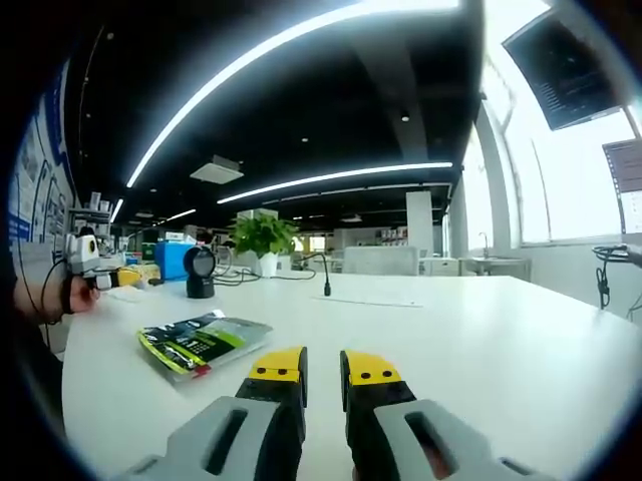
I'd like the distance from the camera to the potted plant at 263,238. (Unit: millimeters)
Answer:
I'd estimate 957 millimeters.
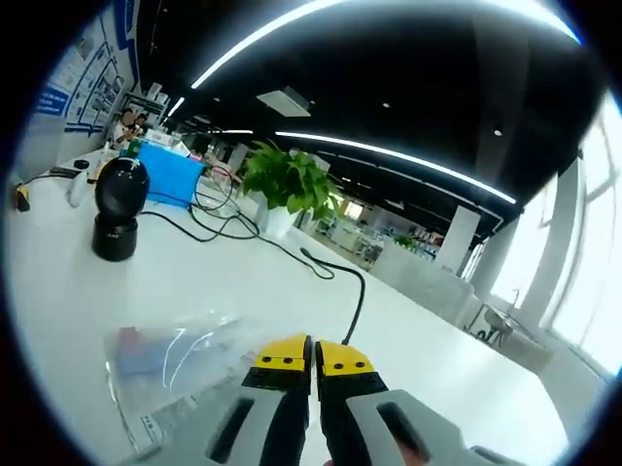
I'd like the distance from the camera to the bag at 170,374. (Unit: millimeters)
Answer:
I'd estimate 102 millimeters.
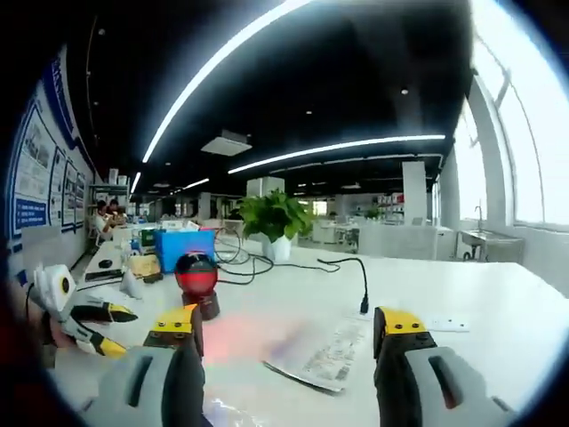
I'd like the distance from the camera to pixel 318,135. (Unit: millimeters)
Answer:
I'd estimate 3671 millimeters.
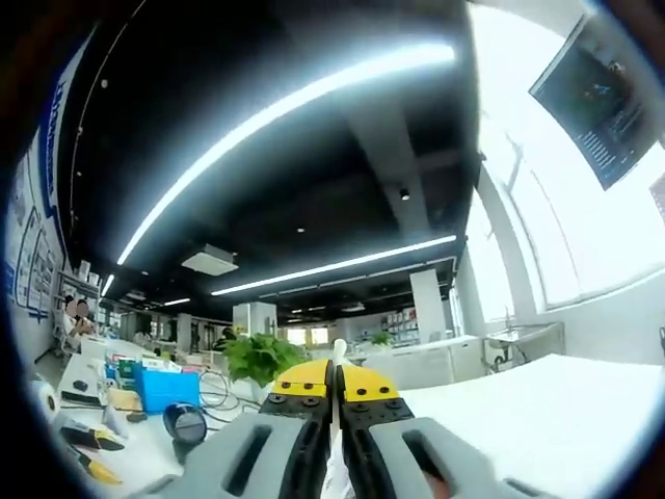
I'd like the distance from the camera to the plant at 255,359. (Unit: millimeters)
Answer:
I'd estimate 706 millimeters.
